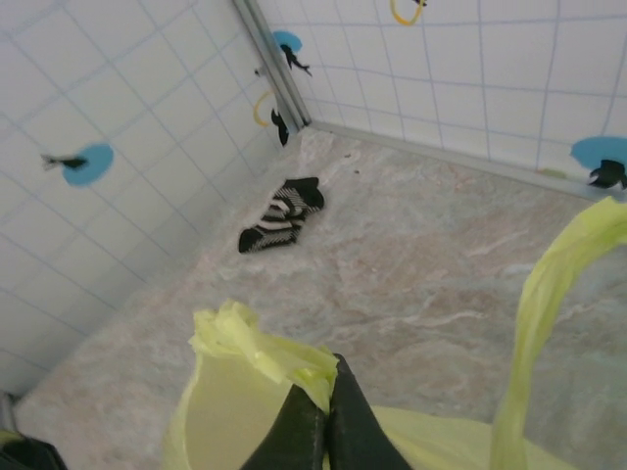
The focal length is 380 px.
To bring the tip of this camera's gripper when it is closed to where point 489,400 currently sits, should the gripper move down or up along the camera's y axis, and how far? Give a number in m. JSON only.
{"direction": "down", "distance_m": 0.123}

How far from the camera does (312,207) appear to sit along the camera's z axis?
0.61 meters

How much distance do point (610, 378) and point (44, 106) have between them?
744mm

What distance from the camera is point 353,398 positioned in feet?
0.23

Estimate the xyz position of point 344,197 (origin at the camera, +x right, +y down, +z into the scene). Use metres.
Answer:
(0.043, -0.061, 0.616)

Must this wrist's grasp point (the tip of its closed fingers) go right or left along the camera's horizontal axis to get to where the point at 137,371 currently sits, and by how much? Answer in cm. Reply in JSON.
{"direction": "left", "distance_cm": 26.2}

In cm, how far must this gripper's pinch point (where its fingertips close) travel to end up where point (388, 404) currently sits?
33.8

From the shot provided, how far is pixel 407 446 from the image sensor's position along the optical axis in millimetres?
346

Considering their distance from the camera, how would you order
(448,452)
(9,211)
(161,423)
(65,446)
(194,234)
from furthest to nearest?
(194,234) > (9,211) > (65,446) > (161,423) > (448,452)

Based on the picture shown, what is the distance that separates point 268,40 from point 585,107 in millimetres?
529

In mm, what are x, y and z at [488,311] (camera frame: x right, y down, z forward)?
(186, 83, 414)

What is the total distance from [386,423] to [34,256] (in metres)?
0.57

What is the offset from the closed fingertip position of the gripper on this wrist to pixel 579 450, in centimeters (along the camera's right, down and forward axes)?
(21.6, 14.4, 22.0)

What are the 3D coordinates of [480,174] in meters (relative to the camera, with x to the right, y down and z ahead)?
(0.231, -0.086, 0.540)

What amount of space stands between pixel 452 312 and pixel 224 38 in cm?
59.4

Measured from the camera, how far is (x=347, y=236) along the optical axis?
0.56 metres

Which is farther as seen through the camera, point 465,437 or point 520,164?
point 520,164

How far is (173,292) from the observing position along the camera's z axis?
0.63 meters

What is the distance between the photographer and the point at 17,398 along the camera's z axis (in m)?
0.64

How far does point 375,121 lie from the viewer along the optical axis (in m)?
0.69

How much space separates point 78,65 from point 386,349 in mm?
576

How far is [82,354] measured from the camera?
617 millimetres

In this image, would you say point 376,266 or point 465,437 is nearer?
point 465,437

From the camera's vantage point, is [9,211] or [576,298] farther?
[9,211]

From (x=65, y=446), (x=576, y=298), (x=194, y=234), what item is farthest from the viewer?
(x=194, y=234)

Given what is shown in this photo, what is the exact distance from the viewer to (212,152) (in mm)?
740

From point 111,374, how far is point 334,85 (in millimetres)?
601
